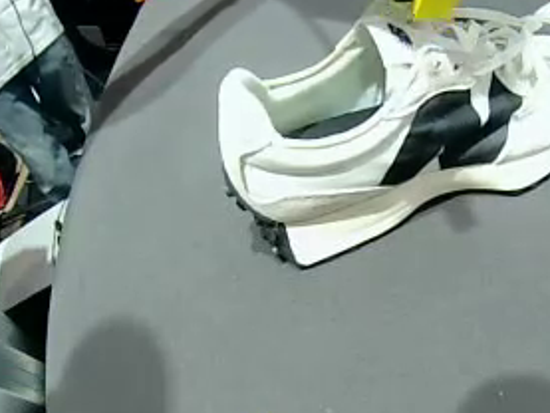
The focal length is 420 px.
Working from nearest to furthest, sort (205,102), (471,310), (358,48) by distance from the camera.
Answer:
1. (471,310)
2. (358,48)
3. (205,102)

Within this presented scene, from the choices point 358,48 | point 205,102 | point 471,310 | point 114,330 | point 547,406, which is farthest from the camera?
point 205,102

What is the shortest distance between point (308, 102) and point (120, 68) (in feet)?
1.540

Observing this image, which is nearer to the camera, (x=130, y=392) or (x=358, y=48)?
(x=358, y=48)

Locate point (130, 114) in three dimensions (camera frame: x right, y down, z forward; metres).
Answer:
(-0.189, -0.119, 0.507)

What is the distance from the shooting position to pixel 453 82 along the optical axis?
0.205 m

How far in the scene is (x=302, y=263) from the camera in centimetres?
27.6

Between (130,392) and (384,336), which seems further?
(130,392)

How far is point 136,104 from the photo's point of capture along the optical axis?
20.34 inches

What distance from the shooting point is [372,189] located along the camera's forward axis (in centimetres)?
23.9

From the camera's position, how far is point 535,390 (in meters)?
0.178

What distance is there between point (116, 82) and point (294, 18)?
27.8 cm

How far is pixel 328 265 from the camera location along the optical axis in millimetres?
275

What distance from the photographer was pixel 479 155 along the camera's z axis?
23.7 cm

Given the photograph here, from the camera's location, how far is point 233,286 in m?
0.294

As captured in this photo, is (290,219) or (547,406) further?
(290,219)

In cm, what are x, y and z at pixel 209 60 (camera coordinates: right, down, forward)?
(-9.2, -18.3, 51.0)

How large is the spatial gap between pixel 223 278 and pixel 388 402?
14.7 cm

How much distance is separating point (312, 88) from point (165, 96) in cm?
28.6

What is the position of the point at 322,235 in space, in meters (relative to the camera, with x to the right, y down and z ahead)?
(0.031, 0.018, 0.269)

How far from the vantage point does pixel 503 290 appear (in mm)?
219

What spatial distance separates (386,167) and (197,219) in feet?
0.577

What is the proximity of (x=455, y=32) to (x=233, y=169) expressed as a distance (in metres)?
0.145
